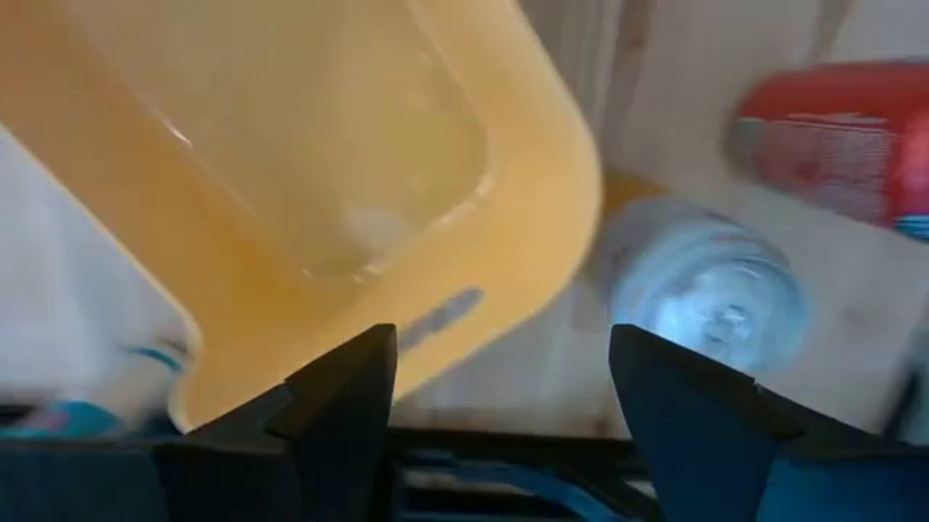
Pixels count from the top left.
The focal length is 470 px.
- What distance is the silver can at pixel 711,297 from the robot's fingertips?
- around 8.7 cm
